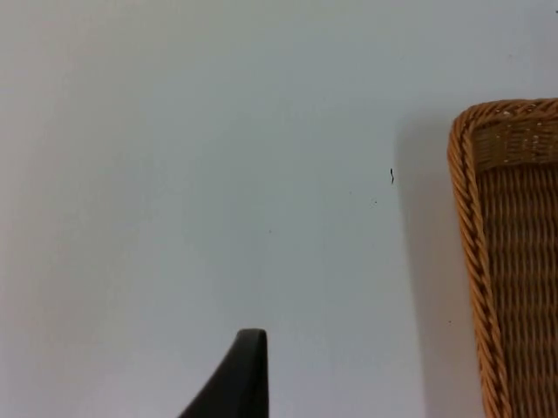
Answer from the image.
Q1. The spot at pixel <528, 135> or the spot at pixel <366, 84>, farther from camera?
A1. spot at pixel <366, 84>

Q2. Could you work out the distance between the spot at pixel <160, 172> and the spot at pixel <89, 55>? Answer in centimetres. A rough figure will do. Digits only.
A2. 13

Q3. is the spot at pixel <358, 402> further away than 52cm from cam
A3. nope

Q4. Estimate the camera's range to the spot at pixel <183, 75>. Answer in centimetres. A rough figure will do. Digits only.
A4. 46

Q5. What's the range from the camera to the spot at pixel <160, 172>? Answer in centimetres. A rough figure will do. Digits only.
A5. 43

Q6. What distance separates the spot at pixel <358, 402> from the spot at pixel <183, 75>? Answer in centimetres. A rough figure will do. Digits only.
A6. 30

